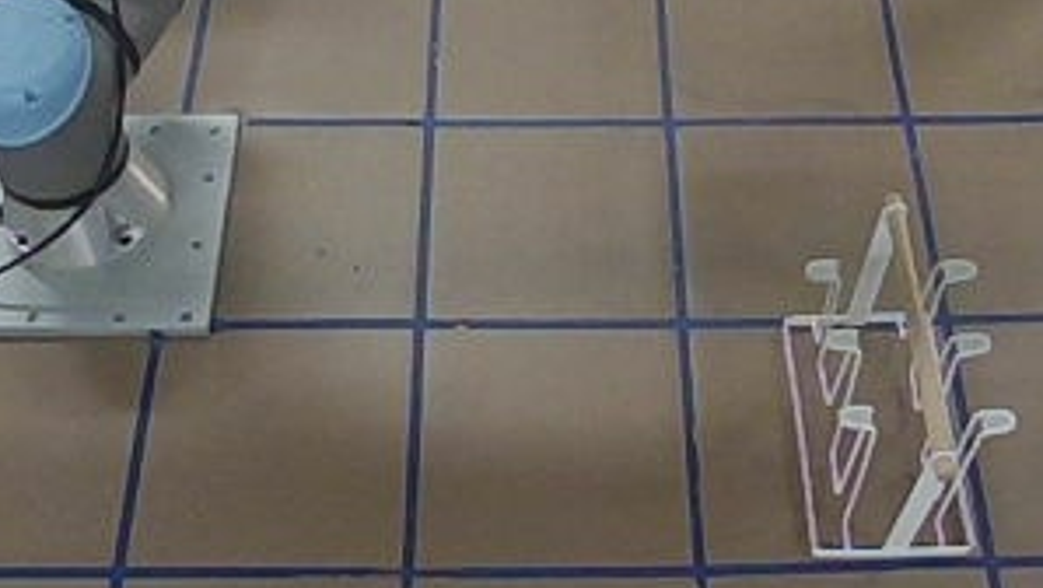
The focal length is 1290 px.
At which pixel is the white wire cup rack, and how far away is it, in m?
(887, 439), 1.107 m
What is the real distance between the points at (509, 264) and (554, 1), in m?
0.346
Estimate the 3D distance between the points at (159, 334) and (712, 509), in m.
0.523
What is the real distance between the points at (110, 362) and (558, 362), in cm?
40.2
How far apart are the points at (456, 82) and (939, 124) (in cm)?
48.8
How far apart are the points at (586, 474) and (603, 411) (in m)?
0.065
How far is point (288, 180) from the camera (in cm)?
126.0
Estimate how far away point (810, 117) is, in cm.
129.8
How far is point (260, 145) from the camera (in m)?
1.286
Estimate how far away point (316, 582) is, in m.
1.056
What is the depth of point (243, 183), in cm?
125.7
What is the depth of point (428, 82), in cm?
132.3
